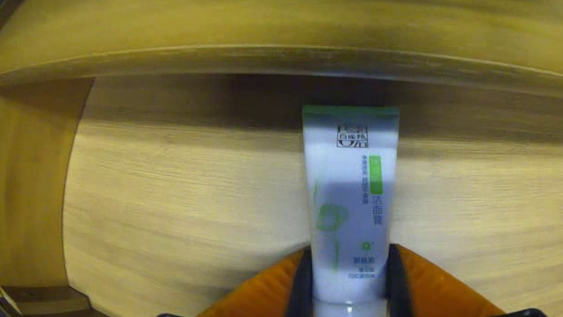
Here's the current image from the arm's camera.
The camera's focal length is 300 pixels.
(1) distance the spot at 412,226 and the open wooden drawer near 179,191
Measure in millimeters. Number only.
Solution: 139
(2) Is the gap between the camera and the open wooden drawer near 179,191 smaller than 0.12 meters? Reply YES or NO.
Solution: NO
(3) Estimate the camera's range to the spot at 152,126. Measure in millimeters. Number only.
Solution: 190
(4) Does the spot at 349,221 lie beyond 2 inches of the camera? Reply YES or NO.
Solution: YES
